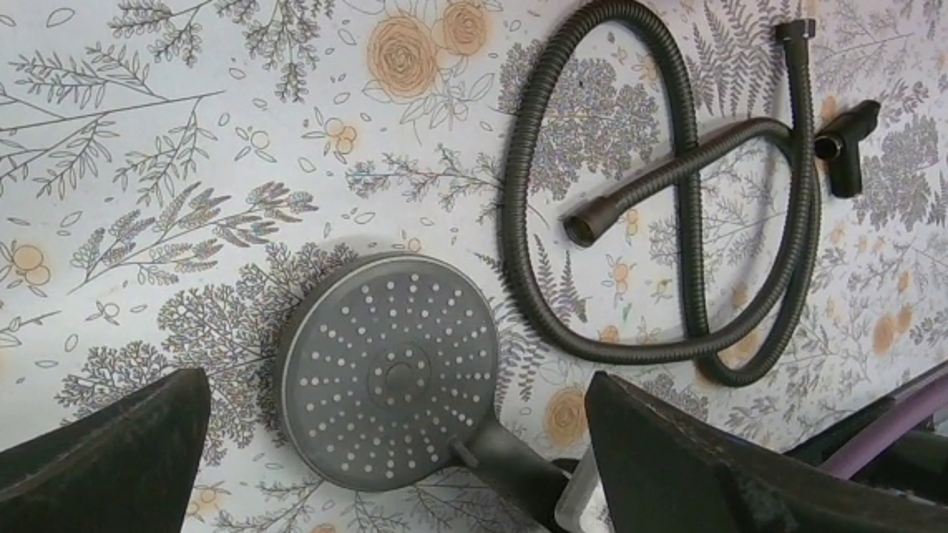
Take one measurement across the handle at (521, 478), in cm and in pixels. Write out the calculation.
True size ≈ 2.8 cm
Endpoints: (507, 498), (538, 457)
Size in pixels = sqrt((538 - 507)^2 + (498 - 457)^2) = 51 px
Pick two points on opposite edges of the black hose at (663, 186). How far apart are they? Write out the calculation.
True size ≈ 19.6 cm
Endpoints: (642, 365), (680, 52)
Size in pixels = sqrt((680 - 642)^2 + (365 - 52)^2) = 315 px
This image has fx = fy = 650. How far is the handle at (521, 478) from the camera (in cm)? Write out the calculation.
Depth = focal length * true size / size in pixels = 650 * 2.8 / 51 = 35.7 cm
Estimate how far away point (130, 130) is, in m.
0.26
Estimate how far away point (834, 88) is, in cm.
51.1
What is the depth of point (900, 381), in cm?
64.5
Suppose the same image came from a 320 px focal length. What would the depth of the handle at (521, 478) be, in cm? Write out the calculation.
Depth = focal length * true size / size in pixels = 320 * 2.8 / 51 = 17.6 cm
